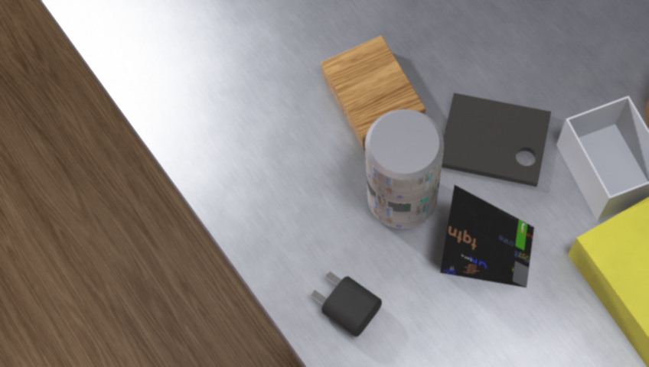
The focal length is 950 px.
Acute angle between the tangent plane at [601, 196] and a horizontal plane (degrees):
90
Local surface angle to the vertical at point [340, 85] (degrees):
90
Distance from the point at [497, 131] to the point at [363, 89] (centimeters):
13.6
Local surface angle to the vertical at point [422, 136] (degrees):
90
